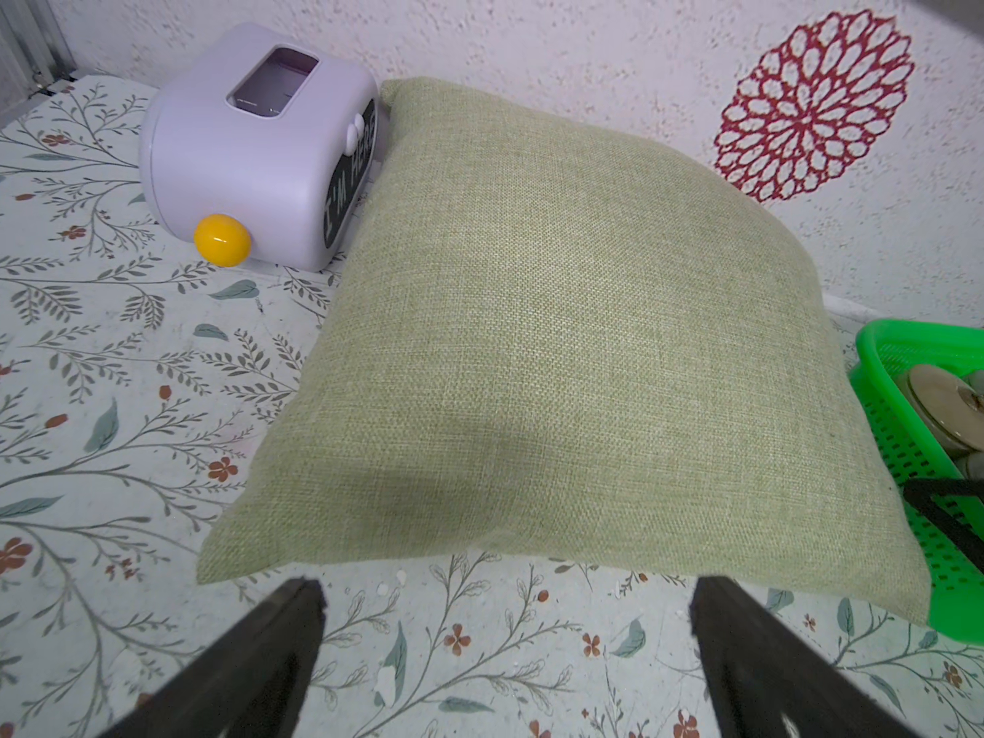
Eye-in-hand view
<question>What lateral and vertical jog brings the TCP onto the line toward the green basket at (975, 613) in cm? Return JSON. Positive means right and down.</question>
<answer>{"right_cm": 31.3, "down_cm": 18.1}</answer>
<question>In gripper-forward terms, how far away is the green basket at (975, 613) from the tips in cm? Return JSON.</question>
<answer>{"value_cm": 11.8}</answer>
